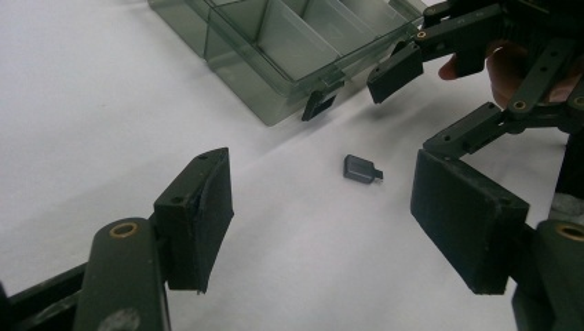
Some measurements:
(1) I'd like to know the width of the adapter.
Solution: 1.5 cm
